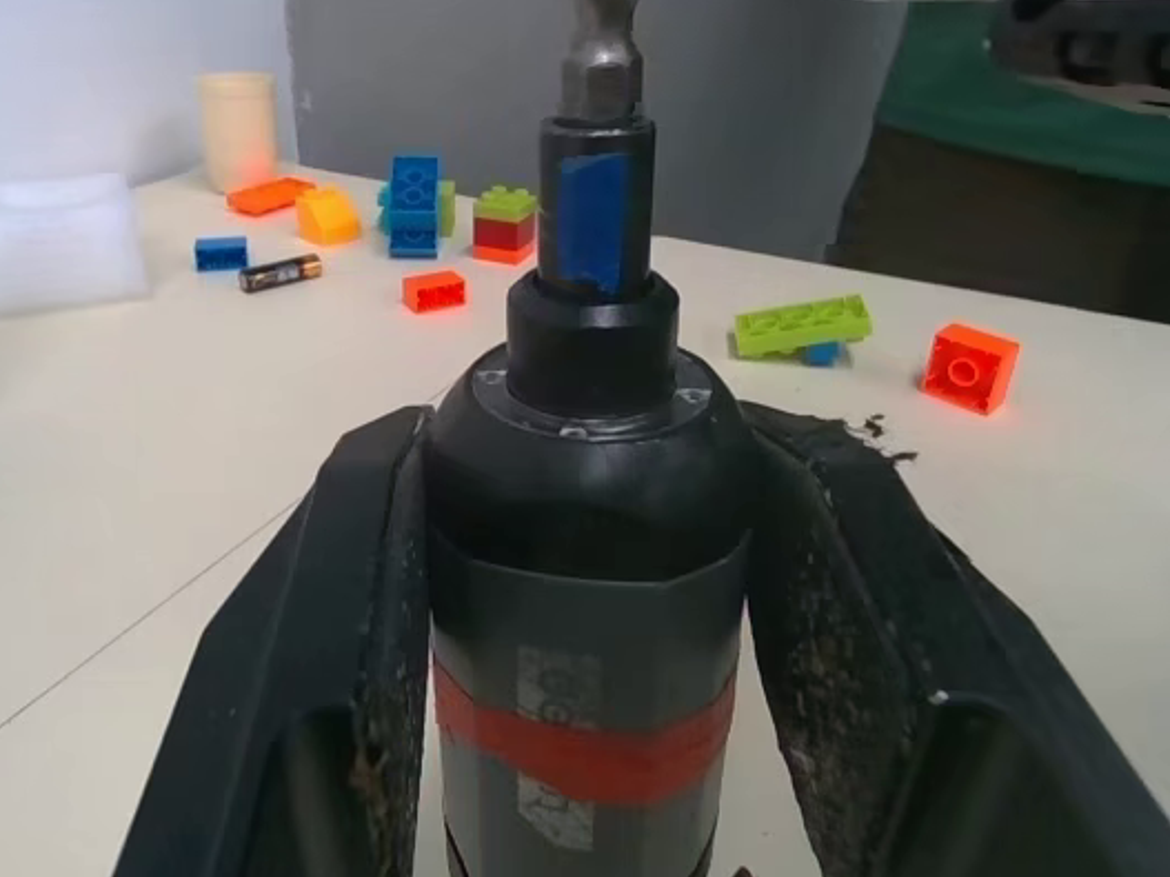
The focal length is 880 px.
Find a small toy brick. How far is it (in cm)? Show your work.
Position in the image: (969, 363)
Edge pixels: (959, 405), (982, 330)
Span in the image = sqrt((982 - 959)**2 + (405 - 330)**2) = 78 px
Physical span ~ 3.5 cm
Depth = focal length * physical span / span in the image = 880 * 3.5 / 78 = 39.5 cm
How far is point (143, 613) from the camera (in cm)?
28.0
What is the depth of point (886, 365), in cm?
43.5
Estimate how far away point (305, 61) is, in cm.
86.1
